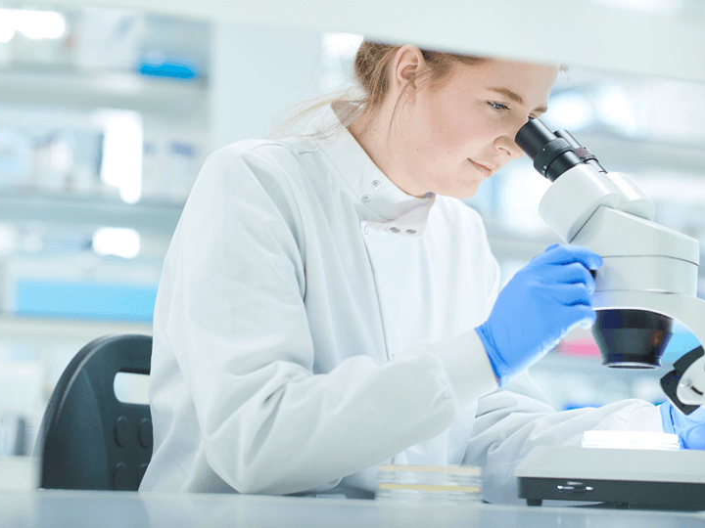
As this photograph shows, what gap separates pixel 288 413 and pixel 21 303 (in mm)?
2077

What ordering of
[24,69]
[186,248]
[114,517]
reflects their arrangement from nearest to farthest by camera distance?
[114,517] < [186,248] < [24,69]

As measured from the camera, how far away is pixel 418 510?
647 millimetres

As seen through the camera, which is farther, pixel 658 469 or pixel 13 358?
pixel 13 358

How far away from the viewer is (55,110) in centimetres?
288

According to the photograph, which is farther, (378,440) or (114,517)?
(378,440)

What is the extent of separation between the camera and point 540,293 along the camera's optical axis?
1.00 m

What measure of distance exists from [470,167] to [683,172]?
2.66 m

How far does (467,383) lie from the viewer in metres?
0.97

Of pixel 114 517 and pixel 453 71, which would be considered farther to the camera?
pixel 453 71

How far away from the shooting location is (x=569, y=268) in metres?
0.97

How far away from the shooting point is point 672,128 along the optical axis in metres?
3.48

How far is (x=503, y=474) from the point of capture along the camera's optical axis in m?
1.35

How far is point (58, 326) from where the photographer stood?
268cm

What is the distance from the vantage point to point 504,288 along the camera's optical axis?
3.51 ft

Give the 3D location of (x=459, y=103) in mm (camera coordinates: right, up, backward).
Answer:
(176, 265, -1312)

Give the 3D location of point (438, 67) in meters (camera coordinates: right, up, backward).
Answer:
(0.14, 0.33, -1.32)

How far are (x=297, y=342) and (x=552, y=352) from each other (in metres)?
2.32

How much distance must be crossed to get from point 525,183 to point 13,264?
1.96m

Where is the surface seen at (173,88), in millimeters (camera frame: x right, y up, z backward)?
(-643, 632, -2819)

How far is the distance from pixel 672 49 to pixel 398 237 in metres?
0.99

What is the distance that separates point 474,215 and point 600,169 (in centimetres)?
70

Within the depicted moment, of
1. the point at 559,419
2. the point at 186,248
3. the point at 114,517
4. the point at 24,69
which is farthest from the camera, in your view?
the point at 24,69
